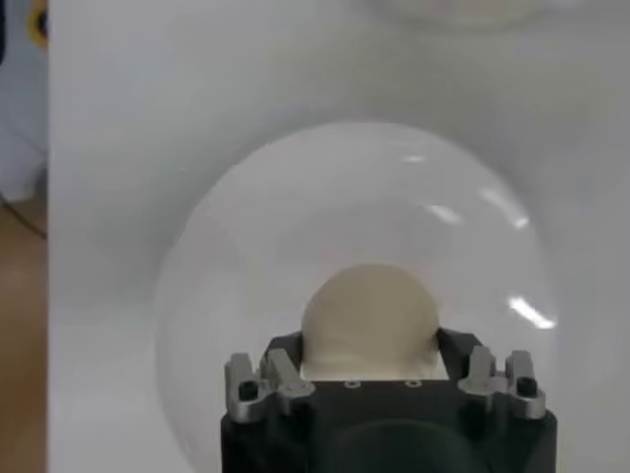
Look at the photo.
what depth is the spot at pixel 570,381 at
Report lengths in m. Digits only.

0.363

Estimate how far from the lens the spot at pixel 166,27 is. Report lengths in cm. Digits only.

31.4

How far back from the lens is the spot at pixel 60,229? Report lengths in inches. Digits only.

12.2

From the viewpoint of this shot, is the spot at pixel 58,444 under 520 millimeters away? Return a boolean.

True

